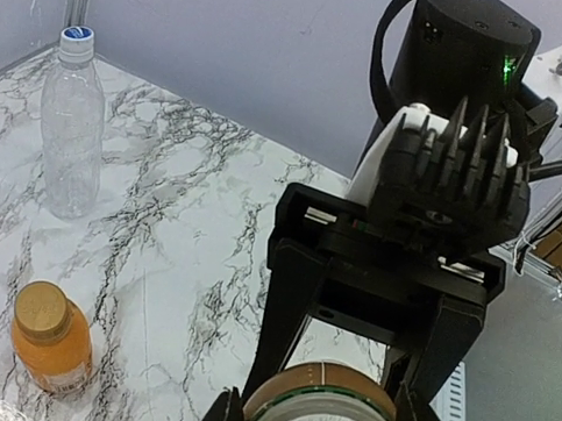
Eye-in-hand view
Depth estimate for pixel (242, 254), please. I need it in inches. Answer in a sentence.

The camera is separated from pixel (242, 254) by 19 in.

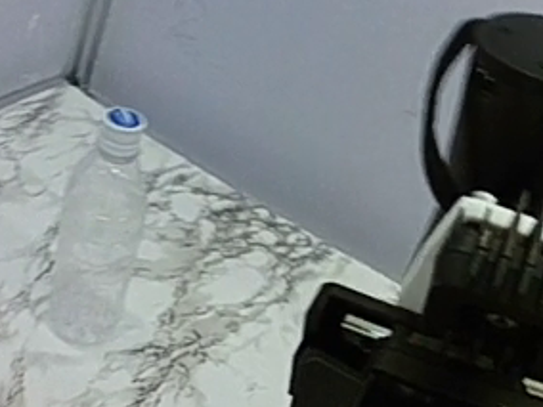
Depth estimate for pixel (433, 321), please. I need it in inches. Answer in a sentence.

The camera is separated from pixel (433, 321) by 7 in.

